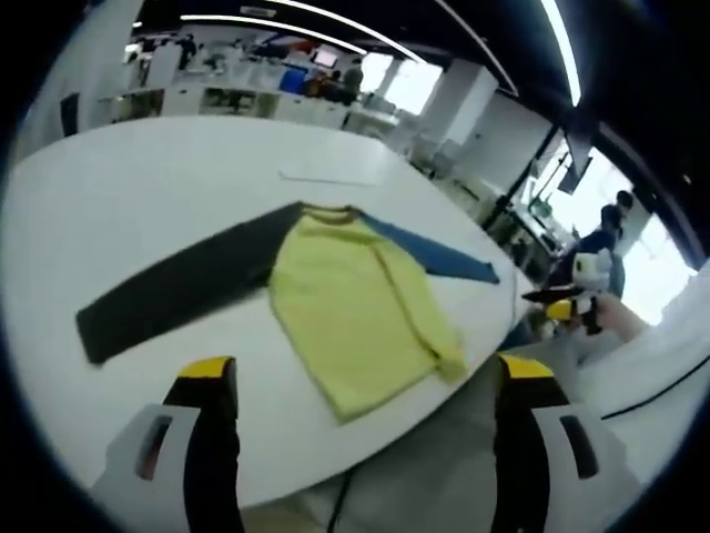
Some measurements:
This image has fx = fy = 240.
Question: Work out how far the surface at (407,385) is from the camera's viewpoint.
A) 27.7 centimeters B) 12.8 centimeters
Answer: A)

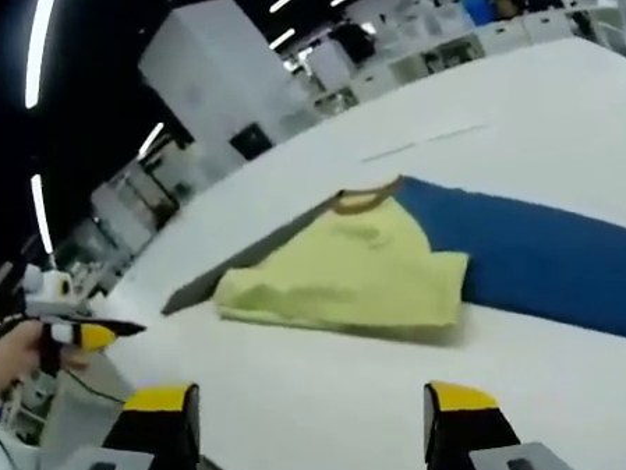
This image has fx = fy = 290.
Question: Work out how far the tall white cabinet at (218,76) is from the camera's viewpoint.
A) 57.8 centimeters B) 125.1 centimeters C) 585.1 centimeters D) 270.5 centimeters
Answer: D)

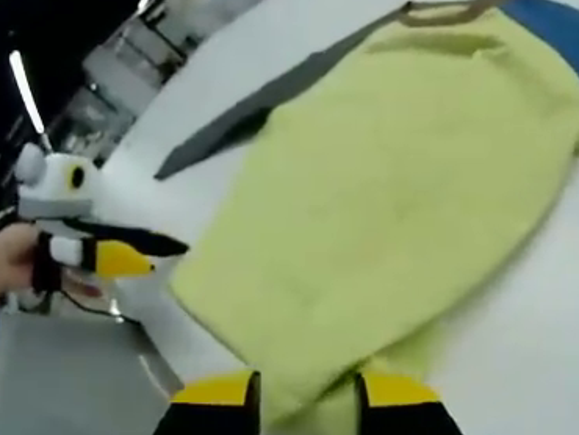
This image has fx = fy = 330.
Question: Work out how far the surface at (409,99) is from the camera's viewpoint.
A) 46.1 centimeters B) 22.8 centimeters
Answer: B)

